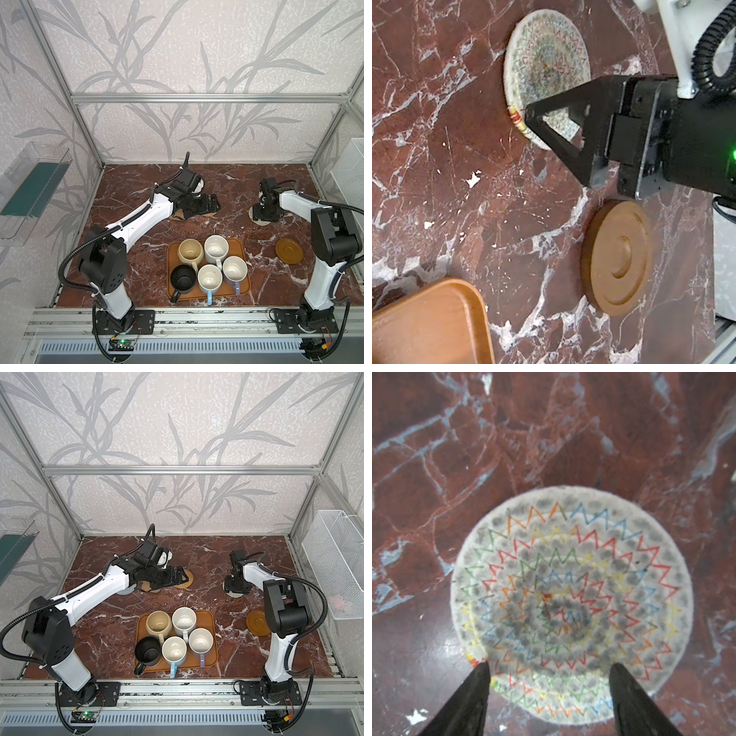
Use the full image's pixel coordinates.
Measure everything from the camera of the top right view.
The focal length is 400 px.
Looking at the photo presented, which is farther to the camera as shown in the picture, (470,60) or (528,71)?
(528,71)

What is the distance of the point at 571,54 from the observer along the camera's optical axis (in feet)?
1.209

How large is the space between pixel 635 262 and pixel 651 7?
0.264m

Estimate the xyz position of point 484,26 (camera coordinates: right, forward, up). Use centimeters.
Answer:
(-5.2, 29.8, 10.8)

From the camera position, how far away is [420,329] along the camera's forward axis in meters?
0.265

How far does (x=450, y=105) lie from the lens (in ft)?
0.911

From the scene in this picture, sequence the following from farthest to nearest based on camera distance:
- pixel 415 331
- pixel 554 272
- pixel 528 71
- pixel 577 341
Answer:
pixel 577 341
pixel 554 272
pixel 528 71
pixel 415 331

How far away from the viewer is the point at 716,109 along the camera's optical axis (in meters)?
0.267

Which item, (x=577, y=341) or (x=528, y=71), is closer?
(x=528, y=71)

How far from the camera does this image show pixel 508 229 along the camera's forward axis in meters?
0.333

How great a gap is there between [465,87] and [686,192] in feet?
1.175

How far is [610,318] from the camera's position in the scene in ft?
1.510

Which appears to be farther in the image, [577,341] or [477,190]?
[577,341]

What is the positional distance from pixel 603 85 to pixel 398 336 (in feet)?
0.660

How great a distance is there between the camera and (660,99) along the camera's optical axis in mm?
259

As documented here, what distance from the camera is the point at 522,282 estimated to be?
0.352 meters

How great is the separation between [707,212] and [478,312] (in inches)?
15.92

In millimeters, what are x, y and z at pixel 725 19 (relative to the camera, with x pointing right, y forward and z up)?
(85, 255, 81)

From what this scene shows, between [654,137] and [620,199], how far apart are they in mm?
198

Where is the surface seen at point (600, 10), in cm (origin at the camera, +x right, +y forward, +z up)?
(3.7, 40.9, 15.0)

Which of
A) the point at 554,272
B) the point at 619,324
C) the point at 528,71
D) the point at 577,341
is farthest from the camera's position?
the point at 619,324

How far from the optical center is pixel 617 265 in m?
0.449

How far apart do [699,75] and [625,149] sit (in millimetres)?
53
